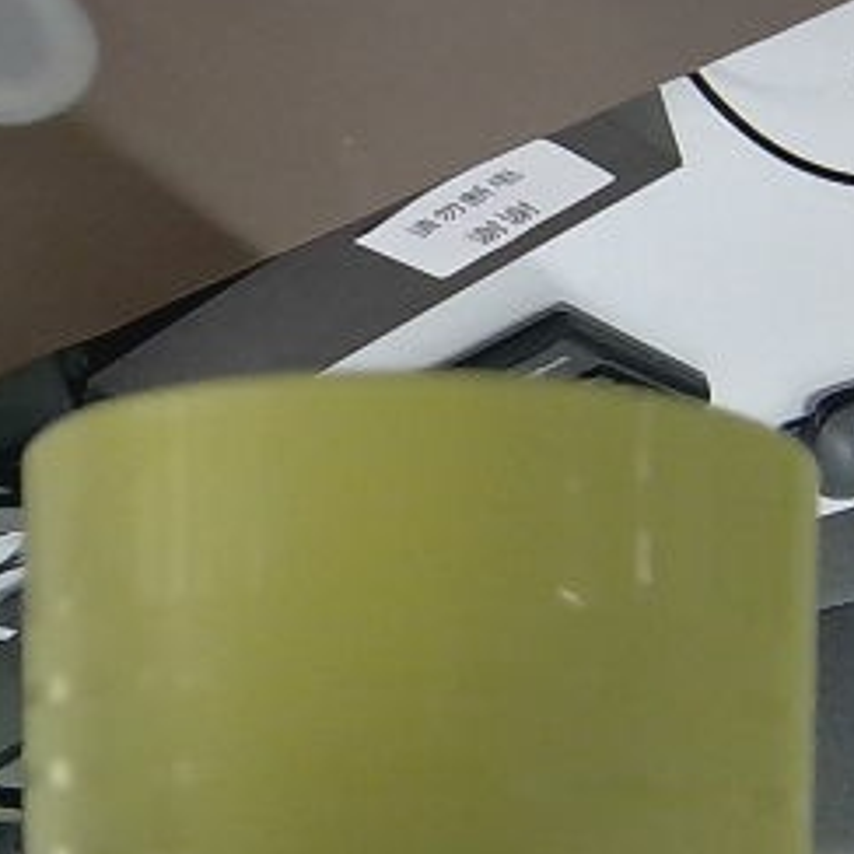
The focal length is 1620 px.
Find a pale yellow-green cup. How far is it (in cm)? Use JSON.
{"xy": [421, 673], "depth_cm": 11.3}
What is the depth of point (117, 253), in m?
0.493
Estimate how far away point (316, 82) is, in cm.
43.2
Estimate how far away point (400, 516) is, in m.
0.114
